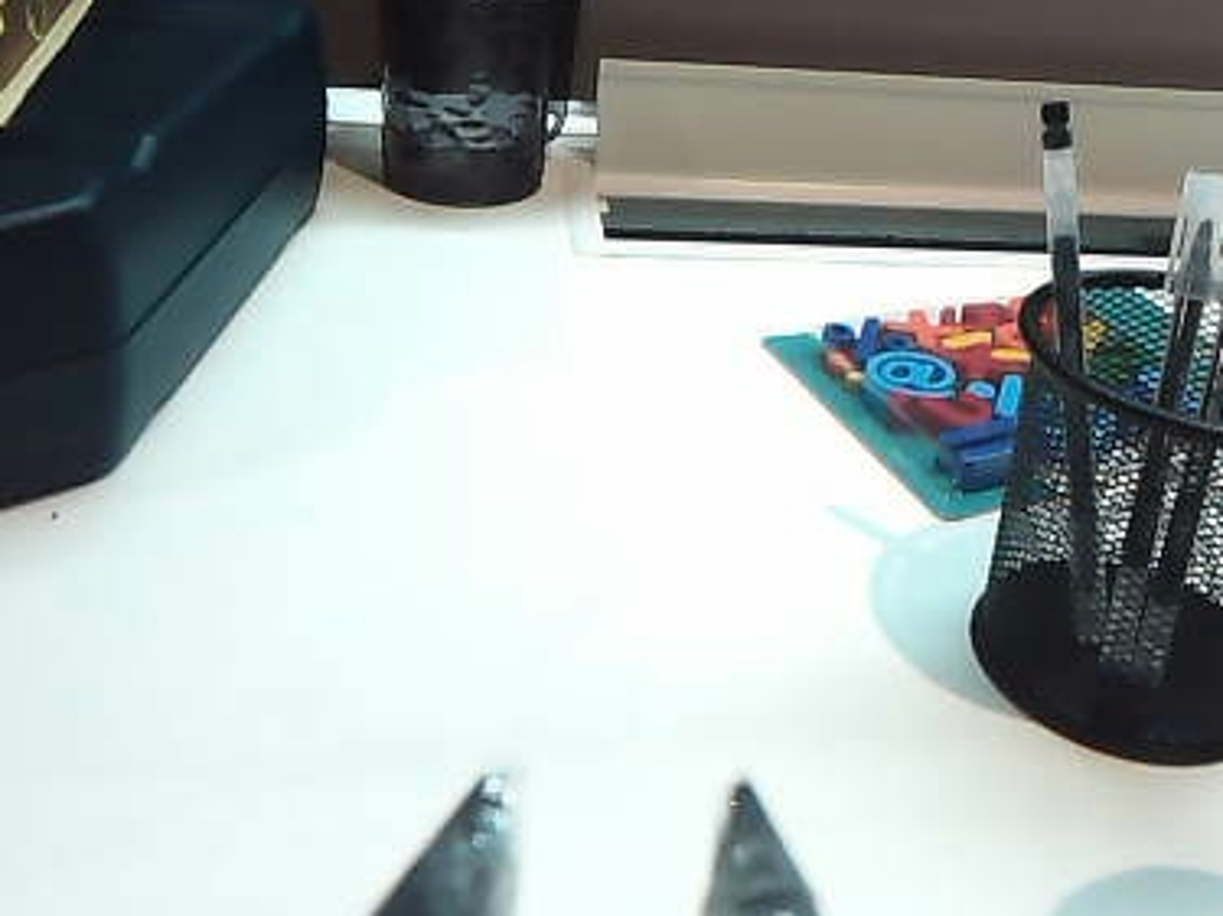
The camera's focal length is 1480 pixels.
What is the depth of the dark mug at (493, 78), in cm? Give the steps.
True size ≈ 8.5 cm
Edges: (383, 78), (569, 78)
Size in the image = 569 - 383 = 186 px
Distance = focal length × true size / size in the image = 1480 × 8.5 / 186 = 67.6 cm
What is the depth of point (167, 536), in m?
0.42
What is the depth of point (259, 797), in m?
0.33
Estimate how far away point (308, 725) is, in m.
0.35
